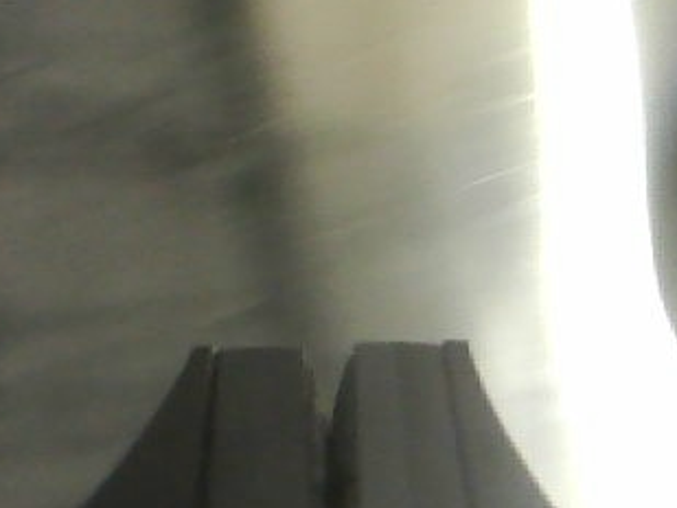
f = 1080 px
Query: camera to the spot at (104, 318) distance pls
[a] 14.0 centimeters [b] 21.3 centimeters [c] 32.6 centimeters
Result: c
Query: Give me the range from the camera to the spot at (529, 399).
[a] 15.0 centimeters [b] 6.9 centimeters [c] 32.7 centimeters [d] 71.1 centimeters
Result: c
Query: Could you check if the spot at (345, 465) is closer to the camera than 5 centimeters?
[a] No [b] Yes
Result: a
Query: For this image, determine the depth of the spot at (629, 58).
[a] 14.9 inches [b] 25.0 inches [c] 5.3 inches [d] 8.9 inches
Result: a
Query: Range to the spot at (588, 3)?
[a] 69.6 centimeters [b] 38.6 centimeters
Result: b
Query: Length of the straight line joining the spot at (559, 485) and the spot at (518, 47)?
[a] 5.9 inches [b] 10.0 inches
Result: a
